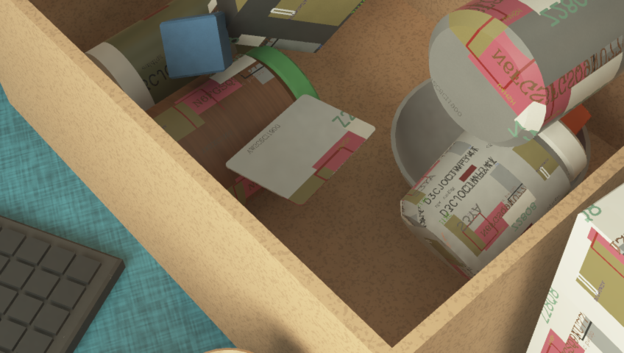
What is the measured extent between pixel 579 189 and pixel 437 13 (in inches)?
12.74

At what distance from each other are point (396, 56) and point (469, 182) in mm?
224

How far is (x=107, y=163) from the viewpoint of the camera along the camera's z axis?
53.8 centimetres

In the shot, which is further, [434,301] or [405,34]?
[405,34]

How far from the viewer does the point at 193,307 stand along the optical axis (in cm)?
56.8

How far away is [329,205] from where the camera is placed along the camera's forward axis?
609 millimetres

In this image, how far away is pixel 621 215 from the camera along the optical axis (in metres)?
0.354

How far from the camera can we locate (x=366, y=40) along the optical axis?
702mm

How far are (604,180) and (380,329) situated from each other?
19.3cm

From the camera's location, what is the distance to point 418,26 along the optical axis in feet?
2.326

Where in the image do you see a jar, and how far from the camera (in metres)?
(490, 195), 0.485 metres

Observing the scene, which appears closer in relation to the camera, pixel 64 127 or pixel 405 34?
pixel 64 127

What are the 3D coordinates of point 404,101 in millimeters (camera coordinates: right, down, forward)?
(63, -51, 610)

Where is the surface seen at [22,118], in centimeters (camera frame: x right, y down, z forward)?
(-21.6, -4.3, 66.7)

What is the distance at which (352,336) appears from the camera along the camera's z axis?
1.215ft

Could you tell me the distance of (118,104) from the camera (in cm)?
44.6

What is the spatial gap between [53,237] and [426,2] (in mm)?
336

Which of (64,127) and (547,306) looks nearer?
(547,306)

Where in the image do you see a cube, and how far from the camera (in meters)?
(196, 45), 0.535 meters

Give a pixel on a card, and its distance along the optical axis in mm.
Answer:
(301, 148), 533 mm
